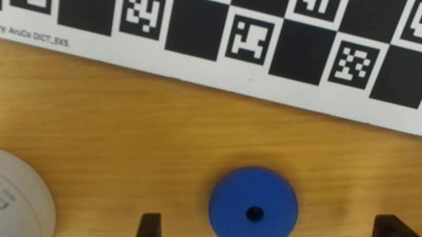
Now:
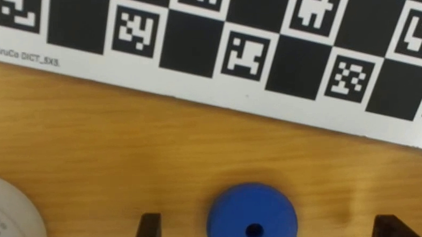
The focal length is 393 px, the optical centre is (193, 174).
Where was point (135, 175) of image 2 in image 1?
[140, 155]
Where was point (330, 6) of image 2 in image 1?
out of view
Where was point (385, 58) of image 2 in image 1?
[390, 44]
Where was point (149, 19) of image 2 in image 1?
[155, 2]
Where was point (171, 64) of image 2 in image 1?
[176, 47]
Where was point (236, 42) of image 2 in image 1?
[240, 25]
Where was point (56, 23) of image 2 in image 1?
[66, 5]
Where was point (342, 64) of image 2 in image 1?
[346, 50]
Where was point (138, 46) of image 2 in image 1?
[145, 28]
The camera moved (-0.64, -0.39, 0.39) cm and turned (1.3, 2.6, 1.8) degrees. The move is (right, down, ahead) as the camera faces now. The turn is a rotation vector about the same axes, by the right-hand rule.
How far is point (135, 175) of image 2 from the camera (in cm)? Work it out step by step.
Same point in image 1: (140, 155)
Lens distortion: small
Corrected for the turn = (140, 155) rotated by (-1.3, -2.6, -1.8) degrees = (121, 166)
Parallax in x = 121 − 135 = -14 px
Pixels from centre = 121 − 193 = -72 px
Depth = (focal length × move right − pixels from centre × move ahead) / parallax = (393 × (-0.64) − (-72) × 0.39) / (-14) = (-251.52 − (-28.08)) / (-14) = -223.44 / (-14) = 16.0 cm
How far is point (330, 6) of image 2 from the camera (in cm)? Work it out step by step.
Same point in image 1: out of view, so can't triangulate
Depth by eye ≈ 13.8 cm
